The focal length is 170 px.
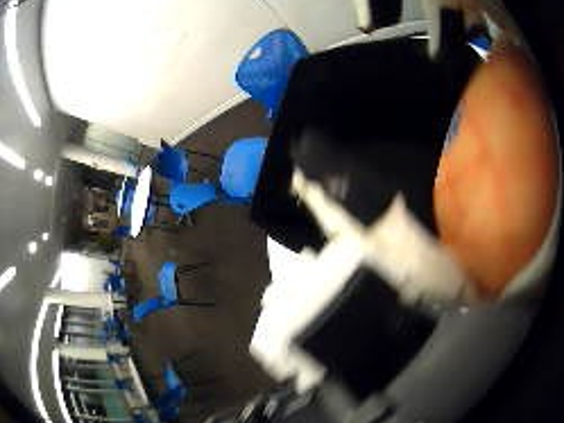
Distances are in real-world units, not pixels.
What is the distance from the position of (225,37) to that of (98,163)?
4828mm

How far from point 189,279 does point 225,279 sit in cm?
76.4

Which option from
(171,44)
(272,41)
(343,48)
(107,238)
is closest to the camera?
(343,48)

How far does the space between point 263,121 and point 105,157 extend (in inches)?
188.67

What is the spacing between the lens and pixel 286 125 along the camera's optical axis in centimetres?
23.2

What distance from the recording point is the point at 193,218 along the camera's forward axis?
2.269 m

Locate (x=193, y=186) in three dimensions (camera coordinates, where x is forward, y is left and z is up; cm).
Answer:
(102.9, 59.0, 15.7)

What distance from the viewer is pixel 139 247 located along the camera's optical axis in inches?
138.26

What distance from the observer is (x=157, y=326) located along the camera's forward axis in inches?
95.01

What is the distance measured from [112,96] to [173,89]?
1159mm

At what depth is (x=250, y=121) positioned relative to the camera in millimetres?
1992

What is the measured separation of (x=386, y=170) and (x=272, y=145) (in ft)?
0.942

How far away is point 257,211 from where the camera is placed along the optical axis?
23.2 cm

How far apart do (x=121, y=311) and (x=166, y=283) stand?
14.275 feet

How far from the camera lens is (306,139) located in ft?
0.887

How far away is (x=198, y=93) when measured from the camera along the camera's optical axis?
1.903 m

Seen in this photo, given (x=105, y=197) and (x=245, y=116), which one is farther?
(x=105, y=197)

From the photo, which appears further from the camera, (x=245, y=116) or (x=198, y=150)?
(x=198, y=150)

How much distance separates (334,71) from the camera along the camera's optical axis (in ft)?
0.711

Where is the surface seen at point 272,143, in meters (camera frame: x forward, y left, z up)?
(0.222, 0.010, 0.093)

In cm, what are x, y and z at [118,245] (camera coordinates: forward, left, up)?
(487.0, 639.7, -168.6)

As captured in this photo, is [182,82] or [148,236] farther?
[148,236]

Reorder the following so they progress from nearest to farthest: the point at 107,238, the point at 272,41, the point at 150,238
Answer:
1. the point at 272,41
2. the point at 150,238
3. the point at 107,238
